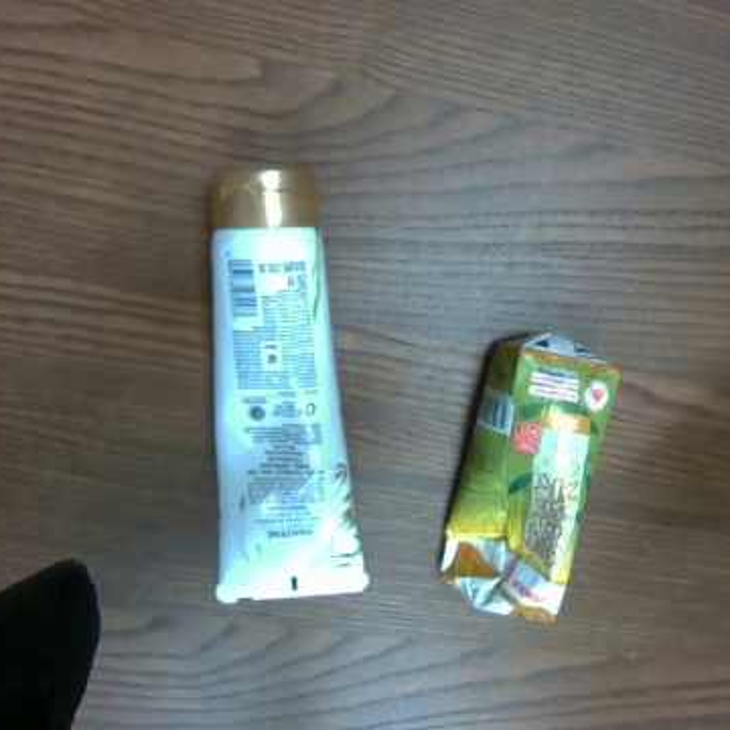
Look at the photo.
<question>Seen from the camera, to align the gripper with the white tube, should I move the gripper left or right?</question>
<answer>Left.</answer>
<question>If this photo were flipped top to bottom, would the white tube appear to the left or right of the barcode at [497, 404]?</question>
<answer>Left.</answer>
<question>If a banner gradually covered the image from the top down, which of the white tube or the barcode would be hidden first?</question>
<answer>The barcode.</answer>
